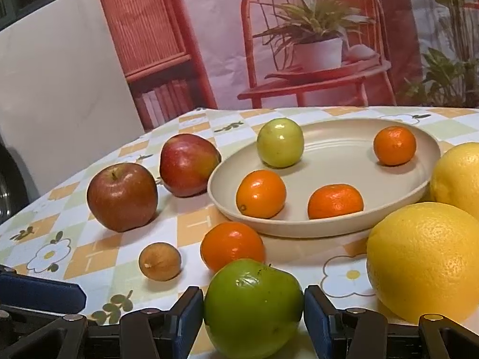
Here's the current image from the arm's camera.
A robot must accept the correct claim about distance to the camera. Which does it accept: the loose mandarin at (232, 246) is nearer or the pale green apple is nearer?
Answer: the loose mandarin is nearer
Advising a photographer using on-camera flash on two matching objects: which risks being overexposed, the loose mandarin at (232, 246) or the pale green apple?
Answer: the loose mandarin
